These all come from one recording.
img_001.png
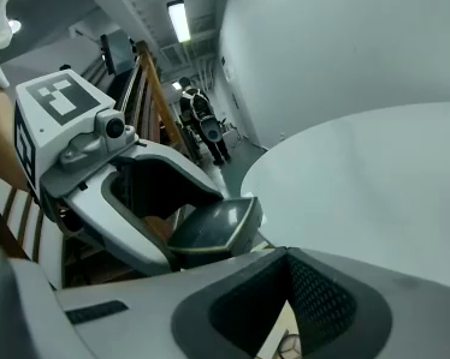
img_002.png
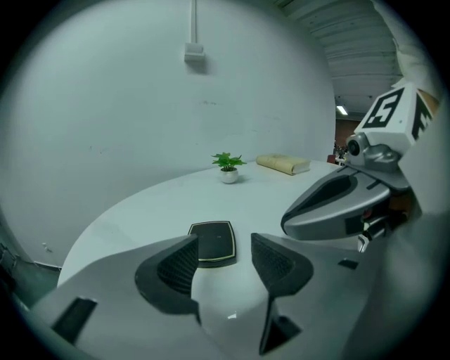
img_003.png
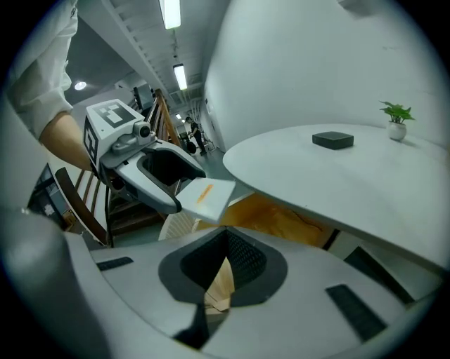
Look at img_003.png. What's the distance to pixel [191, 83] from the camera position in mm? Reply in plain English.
The depth is 2815 mm.

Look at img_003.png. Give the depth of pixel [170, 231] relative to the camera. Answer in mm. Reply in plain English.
Approximately 184 mm.

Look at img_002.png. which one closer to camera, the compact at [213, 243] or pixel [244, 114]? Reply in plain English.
Looks like the compact at [213, 243].

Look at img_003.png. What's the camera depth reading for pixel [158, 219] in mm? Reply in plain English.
Pixel [158, 219] sits about 1336 mm away.

